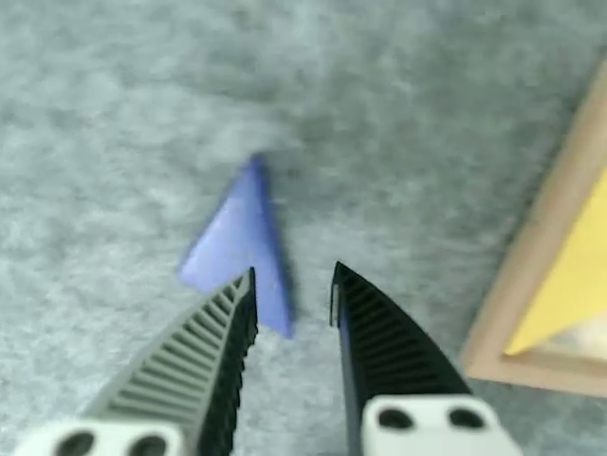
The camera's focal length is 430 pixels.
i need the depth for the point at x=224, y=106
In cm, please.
~12cm
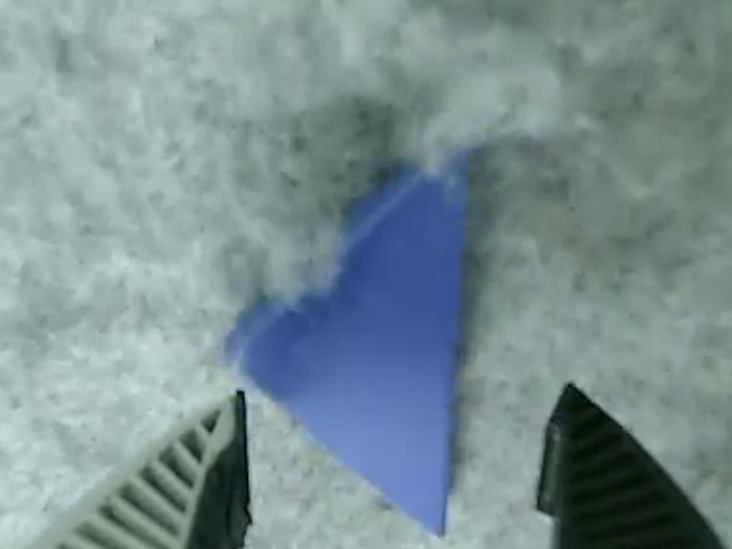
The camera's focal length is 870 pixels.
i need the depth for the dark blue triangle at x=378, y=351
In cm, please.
~13cm
